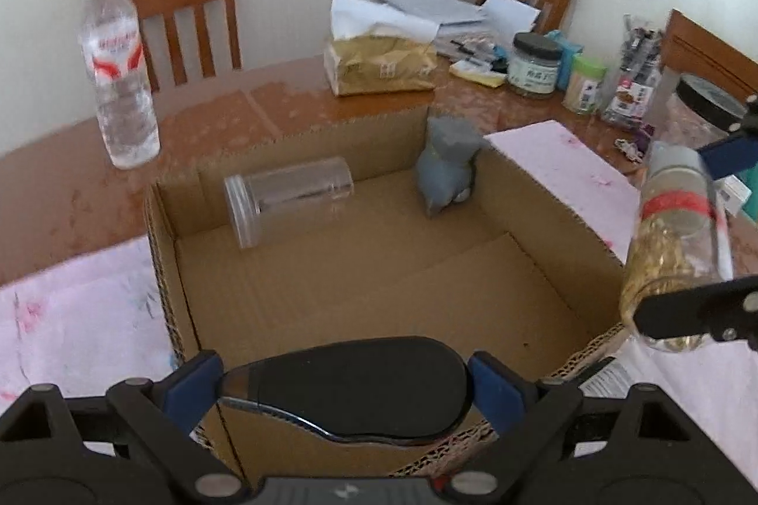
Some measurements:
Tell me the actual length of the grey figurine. The span of the grey figurine along its longest direction is 79 mm.
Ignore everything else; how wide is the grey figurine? A gripper closing on the grey figurine needs an opening of about 46 mm.
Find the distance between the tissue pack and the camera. From where the picture was taken, the tissue pack is about 490 mm away.
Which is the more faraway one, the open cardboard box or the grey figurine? Of the open cardboard box and the grey figurine, the more remote from the camera is the grey figurine.
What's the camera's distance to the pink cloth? Seen from the camera, the pink cloth lies at a depth of 273 mm.
